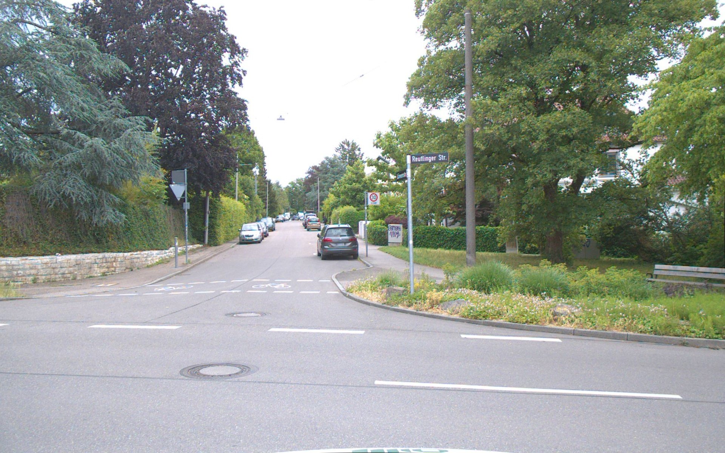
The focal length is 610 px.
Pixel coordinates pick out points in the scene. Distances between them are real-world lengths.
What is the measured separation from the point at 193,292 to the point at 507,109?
14931 millimetres

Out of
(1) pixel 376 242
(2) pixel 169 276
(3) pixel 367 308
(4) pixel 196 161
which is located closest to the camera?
(3) pixel 367 308

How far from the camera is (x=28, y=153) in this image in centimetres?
1954

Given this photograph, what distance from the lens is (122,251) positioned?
24.5m

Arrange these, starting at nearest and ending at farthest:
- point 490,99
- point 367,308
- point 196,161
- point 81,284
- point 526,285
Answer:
point 367,308 < point 526,285 < point 81,284 < point 490,99 < point 196,161

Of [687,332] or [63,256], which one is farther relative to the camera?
[63,256]

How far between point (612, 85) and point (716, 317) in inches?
498

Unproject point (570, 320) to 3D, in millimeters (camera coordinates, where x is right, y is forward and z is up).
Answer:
(3359, 10120, -1540)

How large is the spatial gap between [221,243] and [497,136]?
28508 millimetres

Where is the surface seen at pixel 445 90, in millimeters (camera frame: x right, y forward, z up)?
(3219, 25382, 5251)

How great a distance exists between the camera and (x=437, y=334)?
9.48 metres

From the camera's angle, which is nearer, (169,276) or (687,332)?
(687,332)

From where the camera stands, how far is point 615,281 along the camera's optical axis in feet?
43.3

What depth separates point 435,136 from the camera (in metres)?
29.1

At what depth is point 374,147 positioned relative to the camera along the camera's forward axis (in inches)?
1977

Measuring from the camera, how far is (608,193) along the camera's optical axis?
23344 millimetres

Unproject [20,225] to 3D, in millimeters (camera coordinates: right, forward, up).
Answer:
(-11965, 20946, -107)

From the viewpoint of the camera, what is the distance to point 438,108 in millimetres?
30854

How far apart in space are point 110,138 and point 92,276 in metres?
5.08

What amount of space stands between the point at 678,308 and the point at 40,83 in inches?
756

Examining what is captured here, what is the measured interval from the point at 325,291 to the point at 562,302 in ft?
22.1

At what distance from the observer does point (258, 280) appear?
774 inches

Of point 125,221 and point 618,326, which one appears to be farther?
point 125,221
